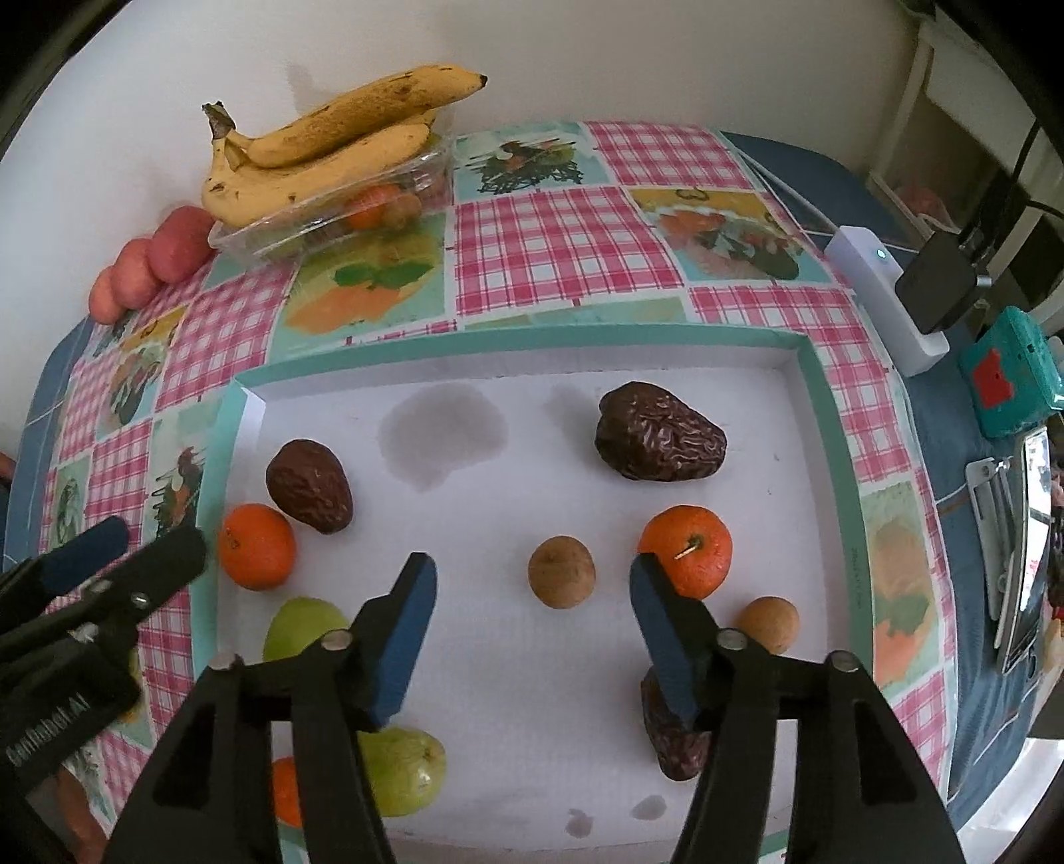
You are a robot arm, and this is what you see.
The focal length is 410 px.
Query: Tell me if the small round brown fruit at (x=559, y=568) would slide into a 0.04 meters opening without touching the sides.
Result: Yes.
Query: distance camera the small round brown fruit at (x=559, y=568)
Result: Roughly 0.138 meters.
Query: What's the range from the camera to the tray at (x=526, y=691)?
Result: Roughly 0.141 meters.
